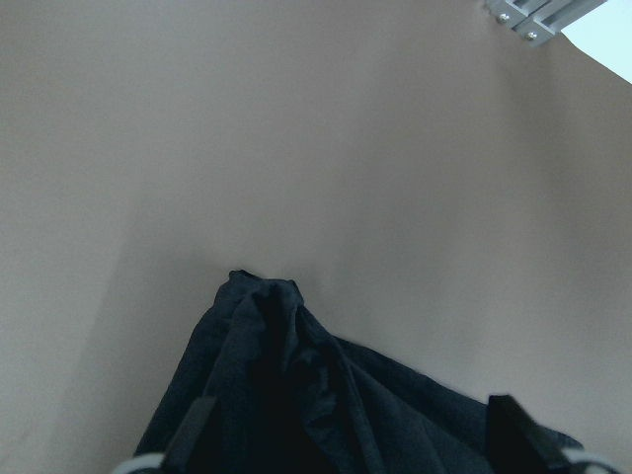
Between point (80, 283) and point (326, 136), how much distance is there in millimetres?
204

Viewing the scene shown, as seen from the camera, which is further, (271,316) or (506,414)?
(271,316)

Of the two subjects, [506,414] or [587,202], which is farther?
[587,202]

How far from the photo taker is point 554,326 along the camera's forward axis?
38.2 centimetres

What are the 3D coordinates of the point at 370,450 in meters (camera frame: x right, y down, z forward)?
(0.032, 0.123, 0.266)

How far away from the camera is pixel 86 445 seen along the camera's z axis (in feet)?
0.85

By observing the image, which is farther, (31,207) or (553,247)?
(553,247)

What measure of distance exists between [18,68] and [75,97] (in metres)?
0.04

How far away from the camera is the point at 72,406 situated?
0.26 m

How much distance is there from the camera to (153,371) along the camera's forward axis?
0.28 metres

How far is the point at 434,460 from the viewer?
28.4 cm

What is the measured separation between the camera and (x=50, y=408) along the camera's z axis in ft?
0.85

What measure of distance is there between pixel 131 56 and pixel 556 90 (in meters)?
0.39

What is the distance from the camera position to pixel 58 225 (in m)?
0.28

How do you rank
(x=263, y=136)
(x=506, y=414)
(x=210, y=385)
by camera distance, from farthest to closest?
(x=263, y=136)
(x=210, y=385)
(x=506, y=414)

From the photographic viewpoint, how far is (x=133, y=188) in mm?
305

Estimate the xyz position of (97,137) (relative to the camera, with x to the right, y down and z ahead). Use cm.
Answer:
(-14.6, -6.7, 30.5)

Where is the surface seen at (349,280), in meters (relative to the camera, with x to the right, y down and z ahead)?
(0.024, 0.030, 0.330)

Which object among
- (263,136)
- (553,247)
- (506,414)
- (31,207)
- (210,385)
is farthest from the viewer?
(553,247)

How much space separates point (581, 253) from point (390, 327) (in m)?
0.21

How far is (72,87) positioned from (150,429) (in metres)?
0.23

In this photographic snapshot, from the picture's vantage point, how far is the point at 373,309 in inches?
13.02

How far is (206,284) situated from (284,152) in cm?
11.6
